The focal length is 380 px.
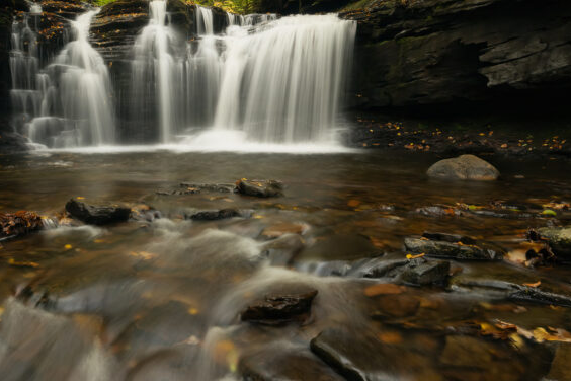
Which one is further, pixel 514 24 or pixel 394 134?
pixel 394 134

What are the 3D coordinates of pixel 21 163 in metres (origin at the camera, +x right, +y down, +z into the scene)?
(-7.04, -0.73, 8.80)

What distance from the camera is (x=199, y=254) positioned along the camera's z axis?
3921 mm

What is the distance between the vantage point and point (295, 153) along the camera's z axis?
1199 cm

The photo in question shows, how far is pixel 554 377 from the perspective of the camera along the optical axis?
2370 mm

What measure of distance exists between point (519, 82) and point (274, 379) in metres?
10.7

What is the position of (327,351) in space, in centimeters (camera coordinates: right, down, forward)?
(22, 99, 243)

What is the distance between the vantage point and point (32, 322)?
2476 mm

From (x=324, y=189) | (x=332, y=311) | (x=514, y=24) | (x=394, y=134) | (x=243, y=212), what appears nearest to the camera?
(x=332, y=311)

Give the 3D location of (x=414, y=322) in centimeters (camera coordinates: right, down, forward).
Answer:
(85, 94, 292)

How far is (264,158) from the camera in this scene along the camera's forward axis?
435 inches

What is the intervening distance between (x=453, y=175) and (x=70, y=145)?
11.5 metres

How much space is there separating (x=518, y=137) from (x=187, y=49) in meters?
10.7

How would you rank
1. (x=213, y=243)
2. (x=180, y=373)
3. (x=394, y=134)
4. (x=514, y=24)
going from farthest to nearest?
(x=394, y=134)
(x=514, y=24)
(x=213, y=243)
(x=180, y=373)

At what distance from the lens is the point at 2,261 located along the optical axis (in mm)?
3118

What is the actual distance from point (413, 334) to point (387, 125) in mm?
11193

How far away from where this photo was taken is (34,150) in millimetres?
11069

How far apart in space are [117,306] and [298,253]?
76.7 inches

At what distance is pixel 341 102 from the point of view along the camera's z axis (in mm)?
13591

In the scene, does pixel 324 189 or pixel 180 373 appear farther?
pixel 324 189

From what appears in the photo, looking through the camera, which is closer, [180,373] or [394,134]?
[180,373]

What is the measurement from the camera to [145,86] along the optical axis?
13438mm

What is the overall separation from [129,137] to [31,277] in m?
11.3
